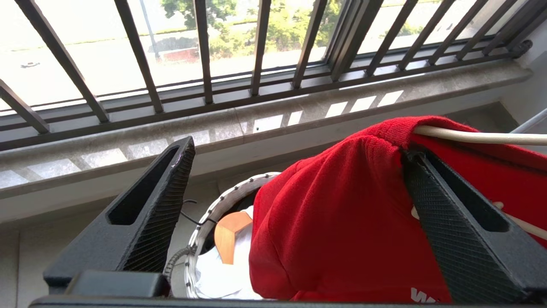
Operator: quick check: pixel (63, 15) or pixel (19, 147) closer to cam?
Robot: pixel (63, 15)
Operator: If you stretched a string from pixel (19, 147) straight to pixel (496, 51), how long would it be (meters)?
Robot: 1.523 m
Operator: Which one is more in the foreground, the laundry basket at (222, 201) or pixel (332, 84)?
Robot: the laundry basket at (222, 201)
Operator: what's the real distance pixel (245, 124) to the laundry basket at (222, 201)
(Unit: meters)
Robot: 0.253 m
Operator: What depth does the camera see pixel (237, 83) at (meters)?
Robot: 0.774 m
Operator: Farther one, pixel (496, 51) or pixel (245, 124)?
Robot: pixel (496, 51)
